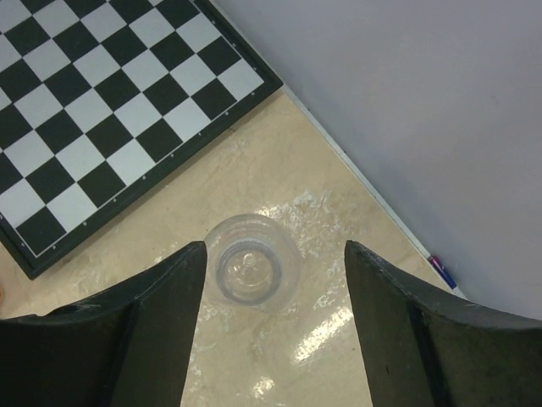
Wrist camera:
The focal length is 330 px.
Q: Of the surface at (45, 342) and the surface at (432, 233), which one is farther from the camera?
A: surface at (432, 233)
Q: What's the camera depth reading for the surface at (31, 64) in centimetres? Roughly is fine. Just the number.
A: 34
Q: How far apart, point to point, are the surface at (474, 63) and the surface at (432, 233) in centimetres? Roughly is fine. Just the number.
A: 20
Q: Which one is deeper in the image, the surface at (474, 63) or the surface at (243, 330)?
A: surface at (243, 330)
Q: What's the camera's distance to the surface at (344, 215) in centimetres? Roughly is fine. Just the number.
A: 36
Q: Estimate depth: the surface at (461, 41). [centimetres] Roughly is fine. Just the number.
A: 19
Q: dist the surface at (243, 330) to the surface at (461, 41) in centimetres? Roughly is fine. Just the number.
A: 30
Q: What's the spatial distance between the surface at (31, 64) and the surface at (45, 342) in centimetres? Roughly is fine. Just the number.
A: 41
